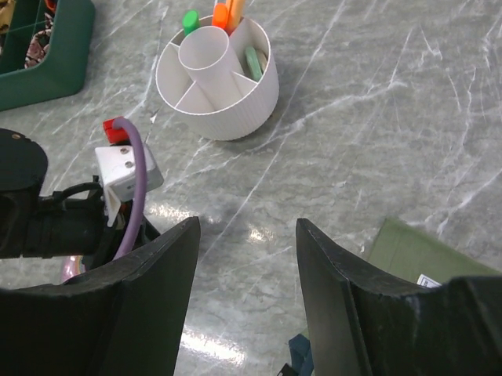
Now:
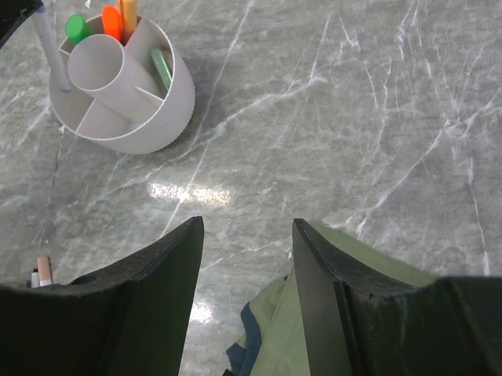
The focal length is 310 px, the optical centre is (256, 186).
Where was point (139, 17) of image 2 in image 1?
[242, 17]
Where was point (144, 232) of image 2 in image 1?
[215, 214]
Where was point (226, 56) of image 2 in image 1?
[308, 62]
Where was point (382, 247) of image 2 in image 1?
[466, 250]
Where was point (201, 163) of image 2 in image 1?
[277, 154]
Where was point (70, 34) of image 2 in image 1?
[185, 25]
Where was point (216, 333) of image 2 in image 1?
[278, 323]
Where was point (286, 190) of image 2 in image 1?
[362, 185]
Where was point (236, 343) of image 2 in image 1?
[300, 334]
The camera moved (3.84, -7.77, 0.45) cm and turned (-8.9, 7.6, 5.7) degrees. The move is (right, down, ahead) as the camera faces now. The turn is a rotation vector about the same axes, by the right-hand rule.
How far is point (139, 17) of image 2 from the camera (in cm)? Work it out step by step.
Match in image 1: (242, 17)
Lens distortion: small
Without the rotation = (242, 17) rotated by (8.9, -7.6, -5.7) degrees = (175, -51)
Disparity in y = -51 - 17 = -68 px
Pixels from centre = -51 - 186 = -237 px
Depth = (focal length · move down - pixels from centre · move ahead) / disparity = (310 · (-7.77) - (-237) · 0.45) / (-68) = (-2408.7 - (-106.65)) / (-68) = -2302.05 / (-68) = 33.9 cm
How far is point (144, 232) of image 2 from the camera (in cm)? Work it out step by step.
Match in image 1: (215, 214)
Lens distortion: small
Without the rotation = (215, 214) rotated by (8.9, -7.6, -5.7) degrees = (173, 172)
Disparity in y = 172 - 232 = -60 px
Pixels from centre = 172 - 186 = -14 px
Depth = (focal length · move down - pixels from centre · move ahead) / disparity = (310 · (-7.77) - (-14) · 0.45) / (-60) = (-2408.7 - (-6.3)) / (-60) = -2402.4 / (-60) = 40.0 cm
